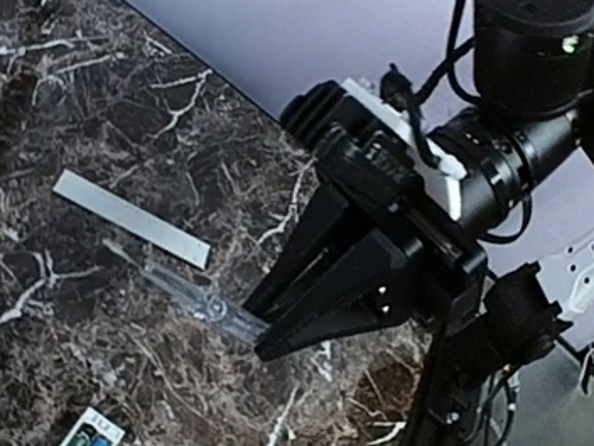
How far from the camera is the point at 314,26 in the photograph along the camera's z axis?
732 millimetres

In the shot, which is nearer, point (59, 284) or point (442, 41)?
point (59, 284)

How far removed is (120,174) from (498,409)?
0.490m

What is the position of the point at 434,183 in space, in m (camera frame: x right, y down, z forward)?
(0.057, -0.016, 0.235)

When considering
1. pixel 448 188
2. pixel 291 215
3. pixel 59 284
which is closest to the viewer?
pixel 448 188

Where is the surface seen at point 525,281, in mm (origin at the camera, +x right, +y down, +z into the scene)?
(227, 59, 544)

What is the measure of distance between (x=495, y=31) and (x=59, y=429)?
1.143ft

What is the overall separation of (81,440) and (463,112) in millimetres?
297

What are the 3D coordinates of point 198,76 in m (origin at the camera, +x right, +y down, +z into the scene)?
(-0.121, -0.182, 0.699)

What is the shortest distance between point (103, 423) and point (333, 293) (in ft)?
0.653

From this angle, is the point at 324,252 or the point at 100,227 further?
the point at 100,227

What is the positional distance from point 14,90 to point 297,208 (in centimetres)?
32.9

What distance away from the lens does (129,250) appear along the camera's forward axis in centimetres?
47.8

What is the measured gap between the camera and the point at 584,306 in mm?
509

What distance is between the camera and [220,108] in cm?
68.3

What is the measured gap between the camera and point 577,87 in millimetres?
243

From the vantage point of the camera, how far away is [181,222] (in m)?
0.533

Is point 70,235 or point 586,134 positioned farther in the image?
point 70,235

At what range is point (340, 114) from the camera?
19.1 centimetres

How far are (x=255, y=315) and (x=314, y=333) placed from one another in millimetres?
29

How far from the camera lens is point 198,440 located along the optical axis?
0.408 meters

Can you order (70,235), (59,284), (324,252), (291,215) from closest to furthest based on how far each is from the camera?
1. (324,252)
2. (59,284)
3. (70,235)
4. (291,215)

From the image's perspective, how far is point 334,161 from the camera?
19.1cm
